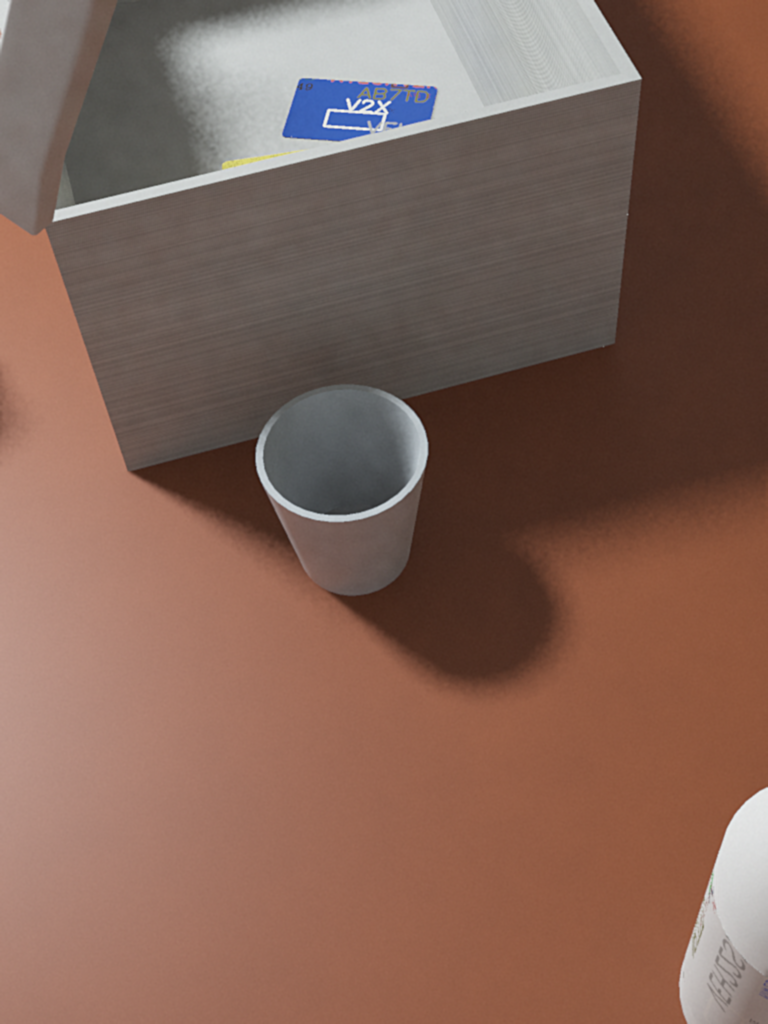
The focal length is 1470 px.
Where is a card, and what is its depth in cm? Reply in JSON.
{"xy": [354, 108], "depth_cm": 88.4}
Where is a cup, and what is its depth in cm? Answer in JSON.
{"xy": [345, 474], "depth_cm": 70.1}
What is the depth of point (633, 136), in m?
0.657
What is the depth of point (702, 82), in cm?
88.4
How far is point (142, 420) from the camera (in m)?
0.714
